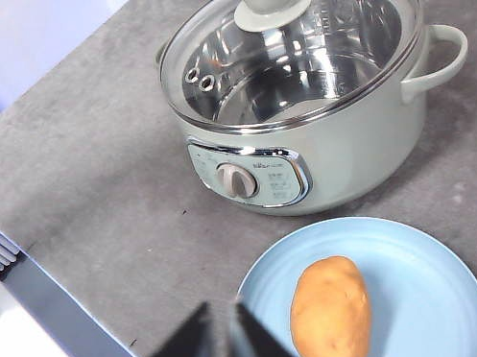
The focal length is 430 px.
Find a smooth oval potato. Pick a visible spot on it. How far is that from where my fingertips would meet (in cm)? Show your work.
Where the fingertips would meet: pixel (221, 312), depth ≈ 13.4 cm
Smooth oval potato: pixel (330, 309), depth ≈ 31.9 cm
Forward = object depth − fingertip depth = 31.9 − 13.4 = 18.5 cm
Right of the fingertips ≈ 8.0 cm
Down from the fingertips ≈ 3.4 cm
Straight-line distance = √(forward² + right² + down²) = √(18.5² + 8.0² + 3.4²) = 20.4 cm
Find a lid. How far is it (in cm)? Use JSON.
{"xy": [231, 79], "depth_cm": 47.2}
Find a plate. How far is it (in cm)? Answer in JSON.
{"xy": [432, 345], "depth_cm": 33.7}
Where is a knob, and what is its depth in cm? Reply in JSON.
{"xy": [238, 182], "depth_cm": 38.5}
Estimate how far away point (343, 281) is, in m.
0.327
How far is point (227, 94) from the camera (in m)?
0.474
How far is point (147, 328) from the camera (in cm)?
43.5
